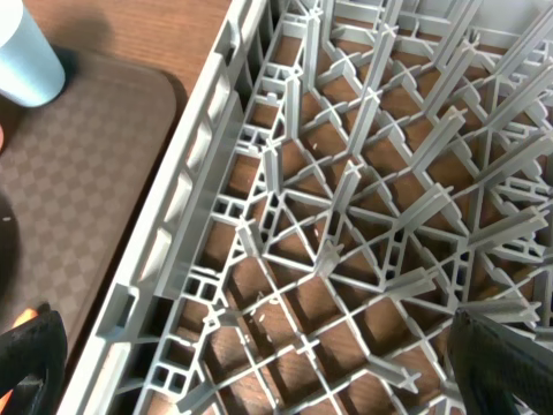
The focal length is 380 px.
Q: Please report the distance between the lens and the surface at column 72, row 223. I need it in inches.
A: It's roughly 12.3 inches from the lens.
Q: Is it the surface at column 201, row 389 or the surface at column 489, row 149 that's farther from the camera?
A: The surface at column 489, row 149, by depth.
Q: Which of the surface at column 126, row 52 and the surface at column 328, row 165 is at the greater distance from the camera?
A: Looks like the surface at column 126, row 52.
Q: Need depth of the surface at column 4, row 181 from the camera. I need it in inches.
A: Close to 12.9 inches.
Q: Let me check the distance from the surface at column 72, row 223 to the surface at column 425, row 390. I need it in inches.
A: Best guess: 12.1 inches.
